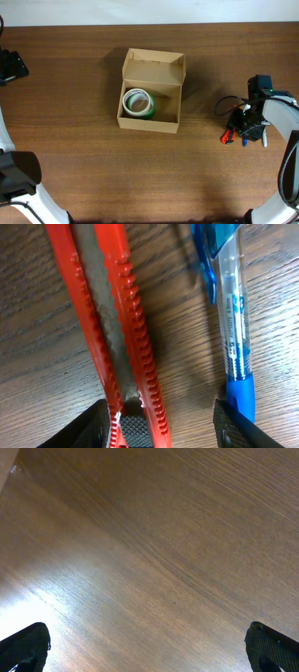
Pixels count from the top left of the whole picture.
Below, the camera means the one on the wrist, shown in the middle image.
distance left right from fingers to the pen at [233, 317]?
1.0 in right
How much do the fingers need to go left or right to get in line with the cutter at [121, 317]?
0.6 in left
